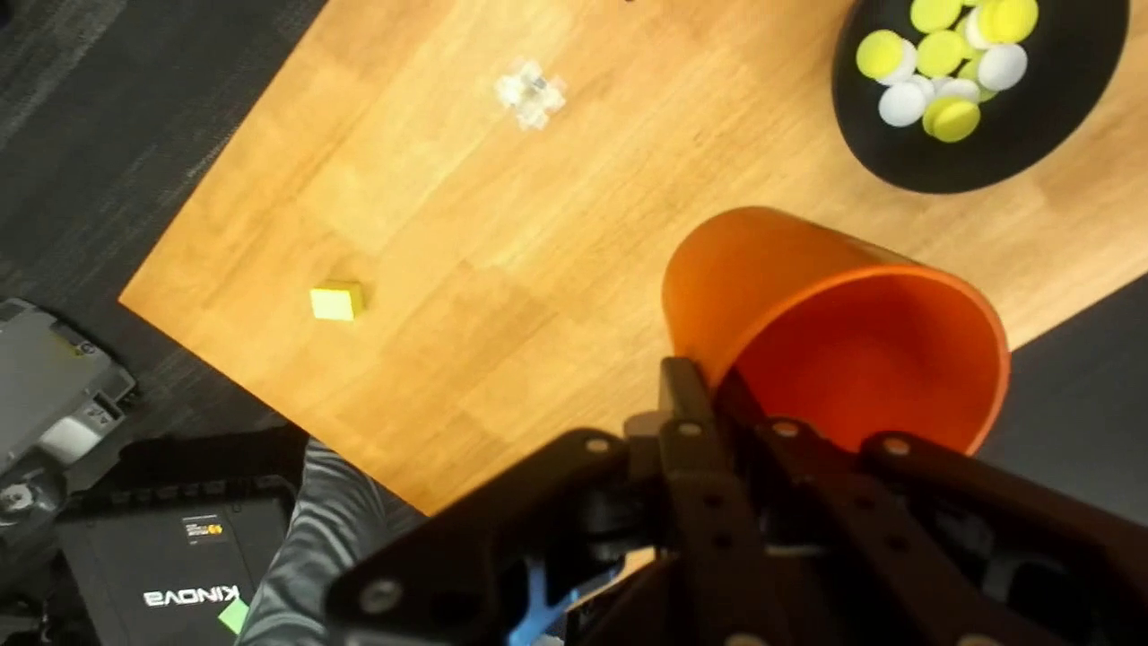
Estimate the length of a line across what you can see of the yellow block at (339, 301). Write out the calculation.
Real size ≈ 4.3 cm
Opposite edges: (310, 301), (362, 301)
Apparent size = 362 - 310 = 52 px
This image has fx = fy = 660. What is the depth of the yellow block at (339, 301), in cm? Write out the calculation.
Depth = focal length · real size / apparent size = 660 · 4.3 / 52 = 54.6 cm
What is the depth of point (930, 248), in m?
0.543
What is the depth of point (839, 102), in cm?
43.5
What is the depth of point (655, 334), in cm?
60.3
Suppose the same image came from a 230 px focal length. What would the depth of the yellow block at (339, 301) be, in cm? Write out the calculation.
Depth = focal length · real size / apparent size = 230 · 4.3 / 52 = 19.0 cm
